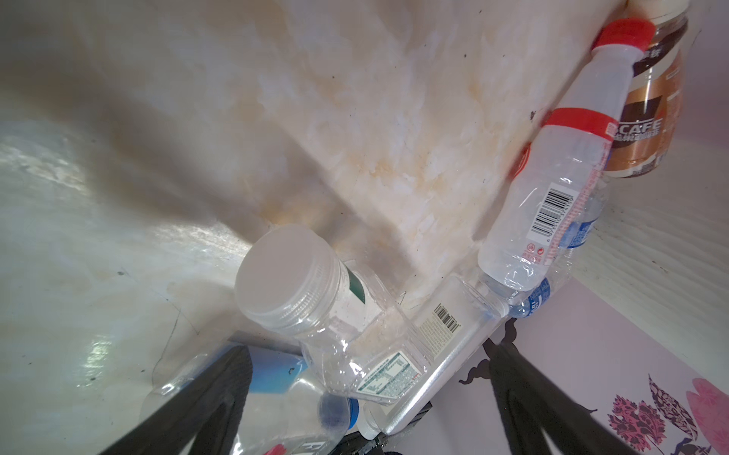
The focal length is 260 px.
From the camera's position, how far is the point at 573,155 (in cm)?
18.9

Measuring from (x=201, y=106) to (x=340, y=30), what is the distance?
5.6 cm

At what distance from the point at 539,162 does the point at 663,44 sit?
117mm

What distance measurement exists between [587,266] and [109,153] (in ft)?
1.62

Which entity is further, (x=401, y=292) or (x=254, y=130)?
(x=401, y=292)

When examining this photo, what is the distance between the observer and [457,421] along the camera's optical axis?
68.4cm

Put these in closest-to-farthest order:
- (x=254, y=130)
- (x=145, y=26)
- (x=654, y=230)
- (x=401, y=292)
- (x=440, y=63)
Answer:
(x=145, y=26), (x=254, y=130), (x=440, y=63), (x=401, y=292), (x=654, y=230)

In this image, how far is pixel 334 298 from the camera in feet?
0.37

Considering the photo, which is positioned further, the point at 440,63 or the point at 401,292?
the point at 401,292

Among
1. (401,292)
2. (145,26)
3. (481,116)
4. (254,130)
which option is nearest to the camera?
(145,26)

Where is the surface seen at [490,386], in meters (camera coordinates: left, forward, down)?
(-0.327, 0.672, 0.385)

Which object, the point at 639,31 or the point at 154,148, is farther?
the point at 639,31

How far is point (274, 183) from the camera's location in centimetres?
11.4

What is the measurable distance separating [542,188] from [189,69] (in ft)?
0.77

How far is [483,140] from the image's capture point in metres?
0.18

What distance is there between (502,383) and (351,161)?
106 millimetres

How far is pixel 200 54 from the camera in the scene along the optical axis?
0.08 metres

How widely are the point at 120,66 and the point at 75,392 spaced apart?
0.449 ft

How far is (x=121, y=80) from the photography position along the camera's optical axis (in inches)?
2.83

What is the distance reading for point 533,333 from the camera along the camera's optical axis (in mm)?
662

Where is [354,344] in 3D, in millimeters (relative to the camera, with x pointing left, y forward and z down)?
(5, 131, 55)

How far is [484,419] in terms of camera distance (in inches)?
25.83

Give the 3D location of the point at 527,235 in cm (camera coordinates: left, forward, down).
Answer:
(-13.8, 21.2, 0.6)
